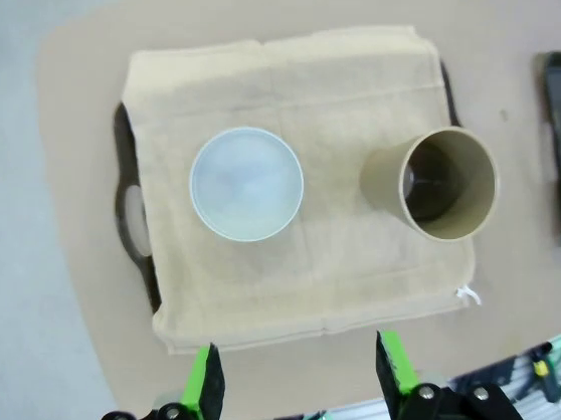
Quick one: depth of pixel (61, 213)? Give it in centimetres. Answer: Roughly 38.6 centimetres from the viewpoint.
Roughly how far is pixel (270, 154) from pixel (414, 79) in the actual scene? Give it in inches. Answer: I'd say 7.9 inches.
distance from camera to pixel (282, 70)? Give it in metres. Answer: The depth is 0.381 metres.
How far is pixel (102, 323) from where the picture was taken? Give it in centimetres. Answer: 40.9 centimetres or so.
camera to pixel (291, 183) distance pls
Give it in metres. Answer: Somewhere near 0.392 metres.
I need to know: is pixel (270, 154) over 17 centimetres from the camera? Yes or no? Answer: yes
